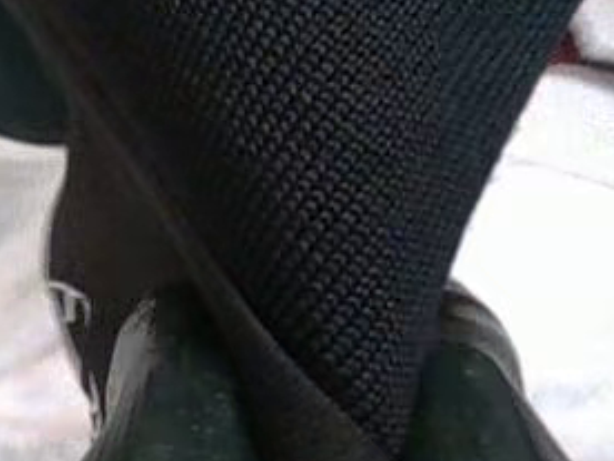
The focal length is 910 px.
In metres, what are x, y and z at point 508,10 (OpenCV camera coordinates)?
(0.014, -0.015, 0.065)

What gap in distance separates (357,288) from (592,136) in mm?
993

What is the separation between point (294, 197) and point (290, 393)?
1.4 cm

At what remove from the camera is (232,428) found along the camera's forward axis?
6.3 cm

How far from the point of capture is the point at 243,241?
6.3cm

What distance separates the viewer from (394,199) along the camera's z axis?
0.06m

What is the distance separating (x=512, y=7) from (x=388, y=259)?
0.066 ft

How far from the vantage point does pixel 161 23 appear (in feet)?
0.21

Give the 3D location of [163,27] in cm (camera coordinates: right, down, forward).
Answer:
(-1.0, -1.4, 6.3)

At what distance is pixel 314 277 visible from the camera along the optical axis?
0.06 m

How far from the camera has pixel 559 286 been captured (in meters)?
0.89

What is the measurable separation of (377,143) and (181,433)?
24 millimetres

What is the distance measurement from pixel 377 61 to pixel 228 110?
0.01 meters

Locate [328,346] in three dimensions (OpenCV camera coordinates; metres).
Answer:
(0.001, 0.008, 0.061)

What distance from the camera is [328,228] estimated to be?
6.1 cm

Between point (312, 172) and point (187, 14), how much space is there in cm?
1.4

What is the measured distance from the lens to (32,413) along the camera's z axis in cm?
79.6

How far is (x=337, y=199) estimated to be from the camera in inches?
2.39
